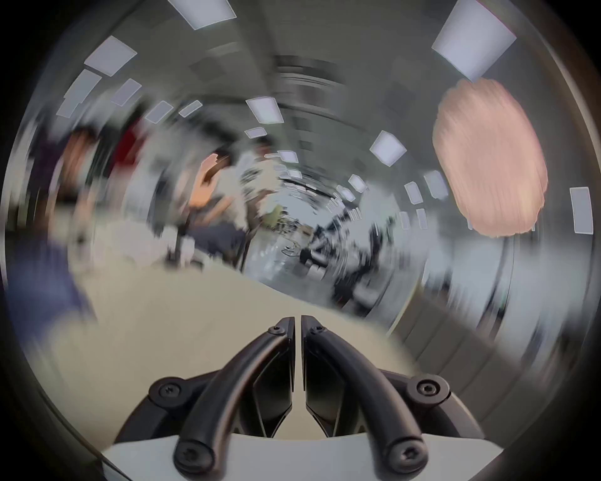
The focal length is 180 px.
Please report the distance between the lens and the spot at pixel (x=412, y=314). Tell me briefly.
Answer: Roughly 84.8 cm from the viewpoint.
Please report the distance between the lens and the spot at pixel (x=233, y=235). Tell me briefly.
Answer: Roughly 132.7 cm from the viewpoint.
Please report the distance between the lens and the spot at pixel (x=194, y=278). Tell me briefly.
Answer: Roughly 61.9 cm from the viewpoint.
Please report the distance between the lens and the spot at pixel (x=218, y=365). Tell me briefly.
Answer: Roughly 33.0 cm from the viewpoint.
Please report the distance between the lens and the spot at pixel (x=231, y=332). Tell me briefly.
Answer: Roughly 47.2 cm from the viewpoint.
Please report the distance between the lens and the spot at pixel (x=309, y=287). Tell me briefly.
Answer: Roughly 296.4 cm from the viewpoint.
